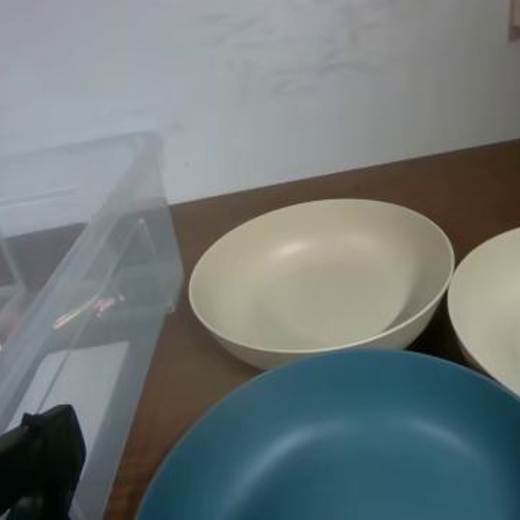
To tow the blue bowl @ column 366, row 434 closer to the centre of the photo, which side of it should the rope be tied to, left or right?
left
Swinging the camera right or left would put the blue bowl @ column 366, row 434 closer to the centre of view. Which is it?
right
